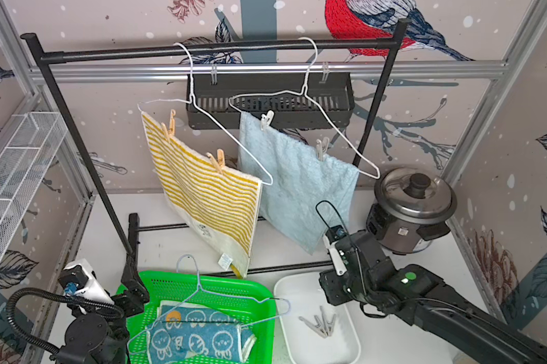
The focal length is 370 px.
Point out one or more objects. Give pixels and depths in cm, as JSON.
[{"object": "yellow striped towel", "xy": [220, 203], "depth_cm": 85.7}, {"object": "teal patterned towel", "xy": [180, 331], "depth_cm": 88.0}, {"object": "beige clothespin lower yellow towel", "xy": [219, 162], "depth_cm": 75.0}, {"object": "white clothespin right blue towel", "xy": [320, 146], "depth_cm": 76.3}, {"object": "silver rice cooker", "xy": [411, 208], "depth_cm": 94.5}, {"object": "white hanger with blue towel", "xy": [303, 91], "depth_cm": 72.4}]
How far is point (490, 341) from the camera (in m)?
0.476
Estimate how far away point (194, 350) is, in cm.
85.4
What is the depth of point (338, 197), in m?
0.822
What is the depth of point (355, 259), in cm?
62.5
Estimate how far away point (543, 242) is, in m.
0.823
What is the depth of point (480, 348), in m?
0.484
